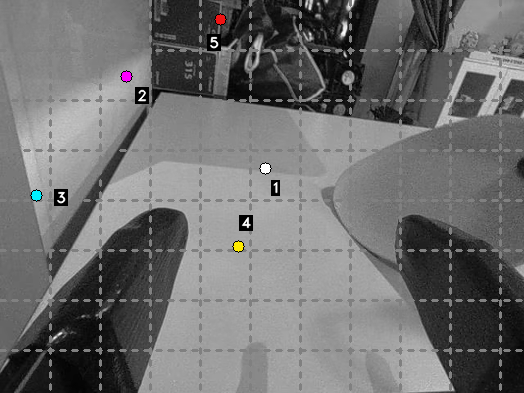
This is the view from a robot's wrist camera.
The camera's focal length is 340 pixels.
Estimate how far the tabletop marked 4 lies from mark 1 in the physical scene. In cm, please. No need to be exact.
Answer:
20 cm
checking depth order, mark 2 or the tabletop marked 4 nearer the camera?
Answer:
the tabletop marked 4
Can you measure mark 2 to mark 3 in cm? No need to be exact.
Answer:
36 cm
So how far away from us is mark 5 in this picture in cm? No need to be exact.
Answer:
79 cm
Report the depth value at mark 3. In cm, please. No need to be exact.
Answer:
32 cm
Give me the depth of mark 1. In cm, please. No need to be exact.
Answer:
50 cm
